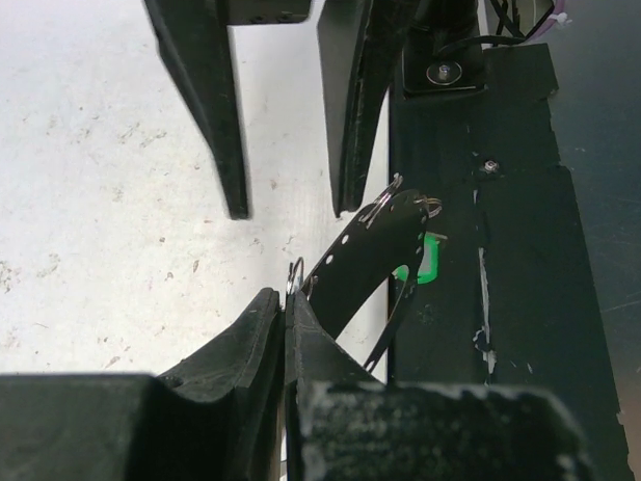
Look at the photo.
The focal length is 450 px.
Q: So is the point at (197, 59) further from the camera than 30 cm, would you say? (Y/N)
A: N
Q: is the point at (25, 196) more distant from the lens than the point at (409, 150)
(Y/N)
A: Y
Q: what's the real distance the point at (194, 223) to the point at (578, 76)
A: approximately 35.0 cm
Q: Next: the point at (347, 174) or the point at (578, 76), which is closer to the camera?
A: the point at (347, 174)
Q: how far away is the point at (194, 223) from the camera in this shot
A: approximately 38.8 cm
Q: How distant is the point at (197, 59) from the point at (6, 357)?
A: approximately 36.1 cm
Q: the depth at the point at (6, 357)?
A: approximately 36.0 cm
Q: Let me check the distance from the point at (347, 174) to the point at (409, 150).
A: approximately 24.3 cm
